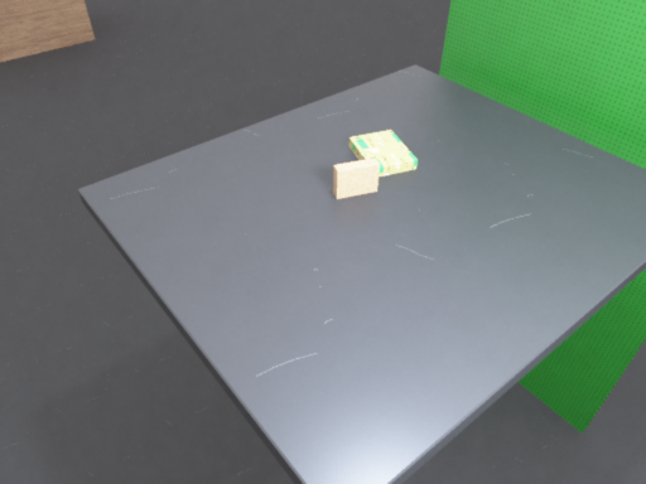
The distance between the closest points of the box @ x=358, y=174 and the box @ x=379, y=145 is 0.019 meters.
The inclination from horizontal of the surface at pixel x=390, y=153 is 0°.
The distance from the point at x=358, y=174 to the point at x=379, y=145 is 0.120 meters.
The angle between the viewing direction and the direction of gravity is 48°.
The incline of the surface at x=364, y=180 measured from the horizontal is 90°.
